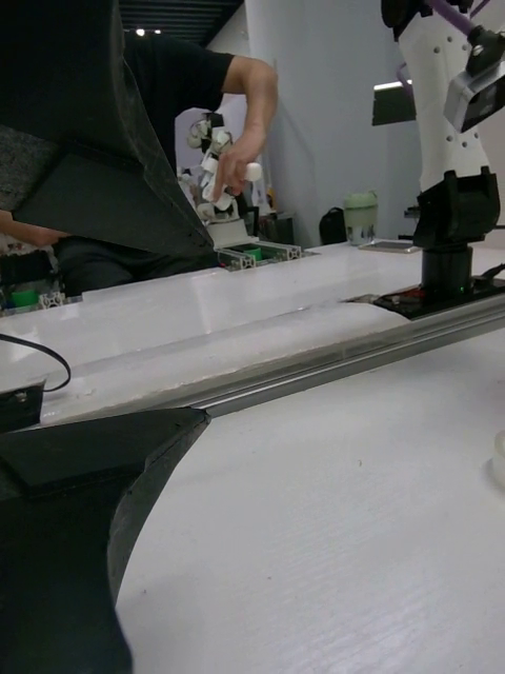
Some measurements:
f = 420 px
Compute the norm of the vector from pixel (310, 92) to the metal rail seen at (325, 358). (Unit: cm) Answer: 285.8
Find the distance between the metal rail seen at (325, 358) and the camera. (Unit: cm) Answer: 44.2
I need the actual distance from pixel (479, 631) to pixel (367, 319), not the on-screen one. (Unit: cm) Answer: 37.5
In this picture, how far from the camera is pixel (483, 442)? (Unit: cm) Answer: 27.2
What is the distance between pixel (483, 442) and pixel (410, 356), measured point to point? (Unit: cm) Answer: 14.9
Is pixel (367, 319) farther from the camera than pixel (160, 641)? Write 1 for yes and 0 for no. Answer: 1
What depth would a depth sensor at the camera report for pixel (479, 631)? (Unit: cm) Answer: 16.3
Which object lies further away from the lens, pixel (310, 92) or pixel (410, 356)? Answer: pixel (310, 92)
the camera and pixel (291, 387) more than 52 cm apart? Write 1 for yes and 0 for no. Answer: 0
